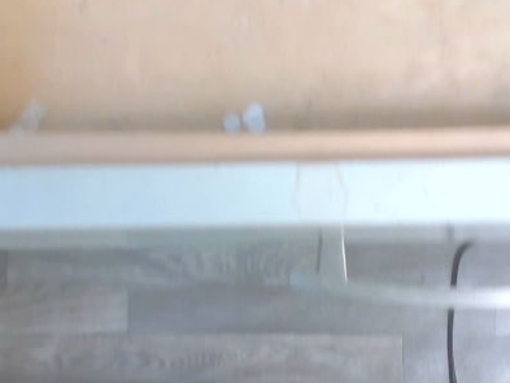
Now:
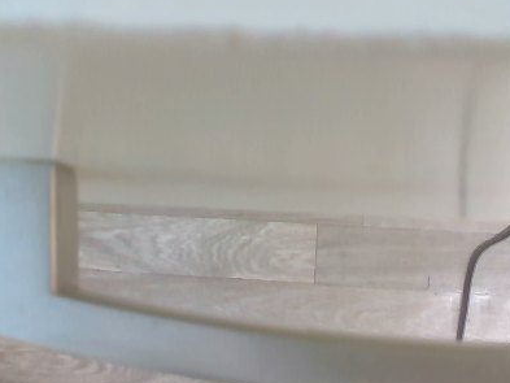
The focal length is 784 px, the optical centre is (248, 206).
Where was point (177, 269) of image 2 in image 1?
[219, 280]
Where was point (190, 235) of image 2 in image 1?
[228, 252]
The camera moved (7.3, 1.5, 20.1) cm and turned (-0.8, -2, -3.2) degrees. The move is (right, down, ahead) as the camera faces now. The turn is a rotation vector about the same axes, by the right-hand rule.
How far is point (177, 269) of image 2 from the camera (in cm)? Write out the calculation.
Match in image 1: (219, 280)
Lens distortion: small
Without the rotation = (219, 280) rotated by (0.8, 2, 3.2) degrees = (243, 268)
Shift in x = 243 − 177 = 66 px
Pixels from centre = 243 − 248 = -5 px
Depth = (focal length × move right − pixels from centre × move ahead) ÷ shift = (784 × 7.3 − (-5) × 20.1) ÷ 66 = (5723.2 − (-100.5)) ÷ 66 = 5823.7 ÷ 66 = 88.2 cm
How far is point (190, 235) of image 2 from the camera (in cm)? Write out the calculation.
Match in image 1: (228, 252)
Lens distortion: small
Without the rotation = (228, 252) rotated by (0.8, 2, 3.2) degrees = (253, 241)
Shift in x = 253 − 190 = 63 px
Pixels from centre = 253 − 248 = 5 px
Depth = (focal length × move right − pixels from centre × move ahead) ÷ shift = (784 × 7.3 − 5 × 20.1) ÷ 63 = (5723.2 − 100.5) ÷ 63 = 5622.7 ÷ 63 = 89.2 cm
